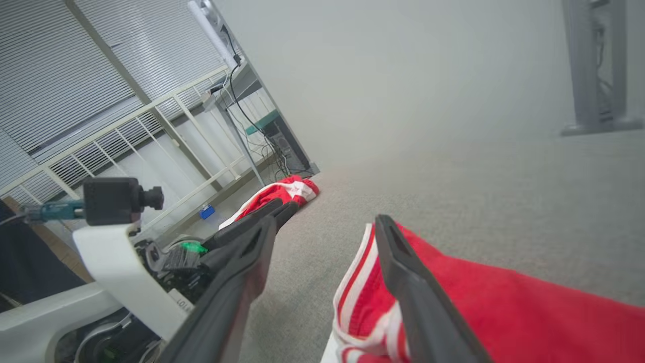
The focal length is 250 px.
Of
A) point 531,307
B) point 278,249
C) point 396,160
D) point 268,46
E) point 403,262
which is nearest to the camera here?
point 403,262

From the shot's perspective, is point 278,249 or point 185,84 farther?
point 185,84

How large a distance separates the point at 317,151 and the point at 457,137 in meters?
0.615

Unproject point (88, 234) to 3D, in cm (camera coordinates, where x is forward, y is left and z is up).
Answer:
(16.4, 15.9, -2.3)

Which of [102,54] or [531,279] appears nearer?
[531,279]

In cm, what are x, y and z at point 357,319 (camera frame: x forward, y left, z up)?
(17.0, -2.4, -8.1)

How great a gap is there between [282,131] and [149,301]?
5.806 ft

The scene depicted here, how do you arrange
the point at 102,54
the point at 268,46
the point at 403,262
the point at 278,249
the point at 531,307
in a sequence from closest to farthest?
the point at 403,262 < the point at 531,307 < the point at 278,249 < the point at 268,46 < the point at 102,54

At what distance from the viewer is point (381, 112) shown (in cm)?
77.1

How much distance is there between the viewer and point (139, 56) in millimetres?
2172

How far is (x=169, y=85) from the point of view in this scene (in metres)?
2.324

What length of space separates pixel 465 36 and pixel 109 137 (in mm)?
2742

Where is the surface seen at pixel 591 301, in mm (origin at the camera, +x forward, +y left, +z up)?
(113, -131, -49)

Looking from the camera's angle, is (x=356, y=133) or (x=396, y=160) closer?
(x=396, y=160)

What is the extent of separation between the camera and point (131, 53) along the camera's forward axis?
213.9 centimetres

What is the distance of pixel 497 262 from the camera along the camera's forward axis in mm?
184

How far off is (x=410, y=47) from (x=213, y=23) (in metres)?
1.145

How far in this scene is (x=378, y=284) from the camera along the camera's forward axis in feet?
0.588

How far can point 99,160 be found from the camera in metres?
2.129

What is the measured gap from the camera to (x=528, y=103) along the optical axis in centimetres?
50.2

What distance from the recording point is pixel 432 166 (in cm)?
36.0

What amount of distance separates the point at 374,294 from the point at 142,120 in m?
2.801

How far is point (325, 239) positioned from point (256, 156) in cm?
240.4
